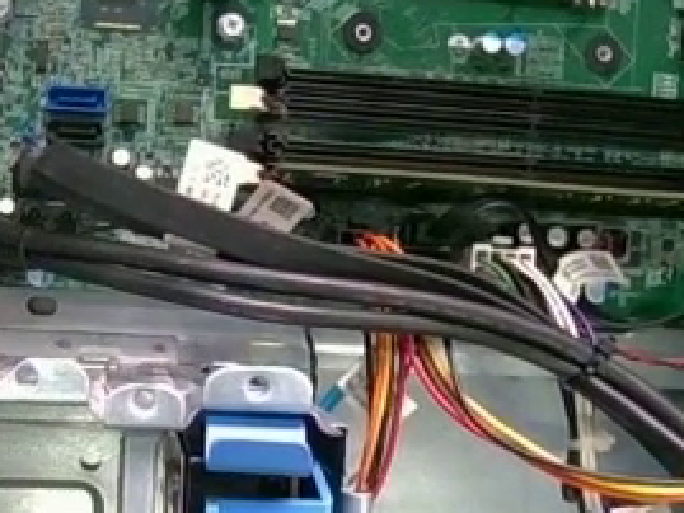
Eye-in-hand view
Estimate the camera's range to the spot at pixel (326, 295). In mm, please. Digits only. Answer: 234
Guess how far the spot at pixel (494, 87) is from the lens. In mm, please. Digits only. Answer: 312
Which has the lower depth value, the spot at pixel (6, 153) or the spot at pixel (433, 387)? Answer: spot at pixel (433, 387)
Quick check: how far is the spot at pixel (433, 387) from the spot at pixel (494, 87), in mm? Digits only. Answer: 107
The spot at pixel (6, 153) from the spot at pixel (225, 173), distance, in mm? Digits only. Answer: 91
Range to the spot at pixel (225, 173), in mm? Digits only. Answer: 230
